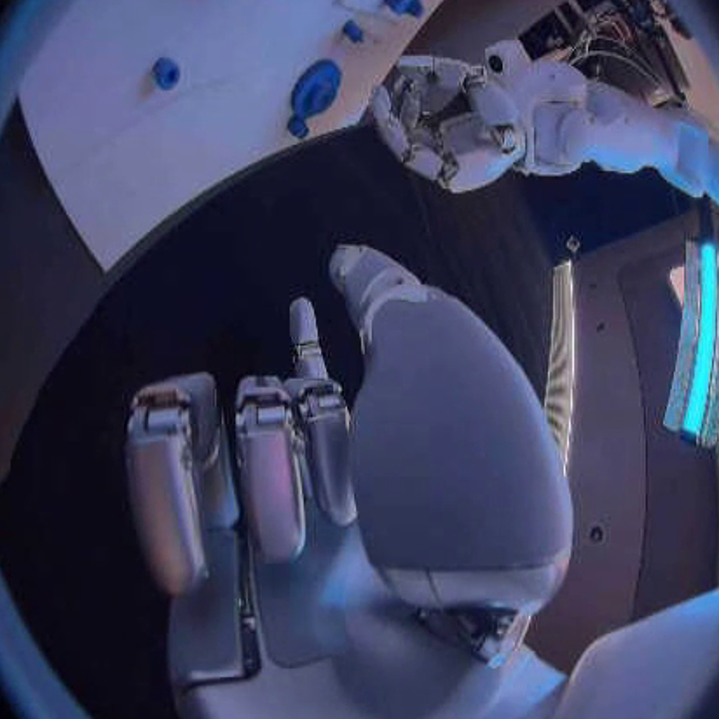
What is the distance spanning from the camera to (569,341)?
4.676 feet

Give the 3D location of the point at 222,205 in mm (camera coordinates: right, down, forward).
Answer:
(-162, -144, 227)

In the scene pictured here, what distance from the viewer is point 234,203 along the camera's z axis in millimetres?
236

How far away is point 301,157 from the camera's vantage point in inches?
11.49

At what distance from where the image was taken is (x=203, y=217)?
8.42 inches

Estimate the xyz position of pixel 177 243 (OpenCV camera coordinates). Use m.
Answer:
(-0.196, -0.098, 0.197)

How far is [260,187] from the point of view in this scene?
256 mm

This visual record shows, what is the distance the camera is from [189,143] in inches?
5.19

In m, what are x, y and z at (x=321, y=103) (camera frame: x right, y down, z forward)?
(-0.042, -0.218, 0.192)

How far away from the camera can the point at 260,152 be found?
0.716ft

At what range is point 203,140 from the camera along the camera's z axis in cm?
14.1

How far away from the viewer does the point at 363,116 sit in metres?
0.312
